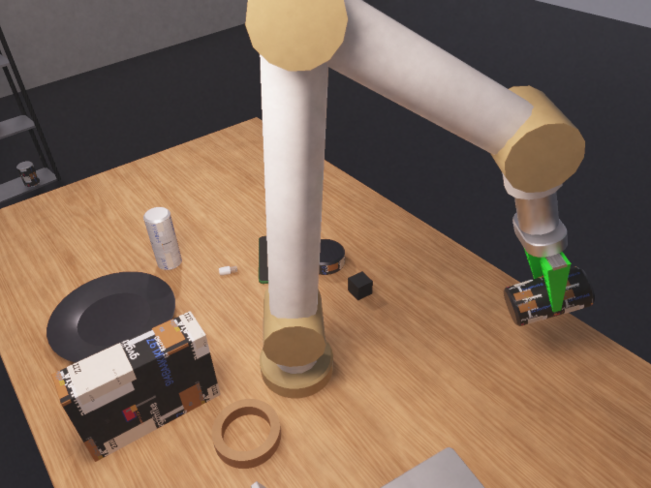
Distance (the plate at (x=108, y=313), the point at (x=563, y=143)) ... 84.9 cm
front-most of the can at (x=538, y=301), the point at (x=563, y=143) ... the point at (x=563, y=143)
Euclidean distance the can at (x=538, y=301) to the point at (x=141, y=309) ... 72.4 cm
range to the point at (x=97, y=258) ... 115.7 cm
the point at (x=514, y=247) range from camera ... 222.1 cm
